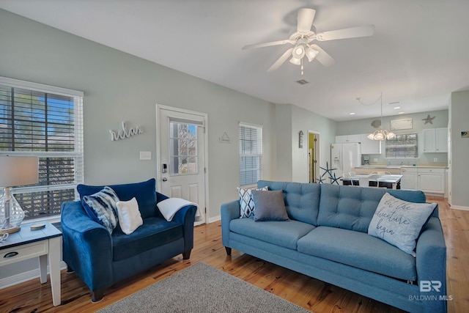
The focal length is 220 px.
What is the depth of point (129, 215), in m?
2.303
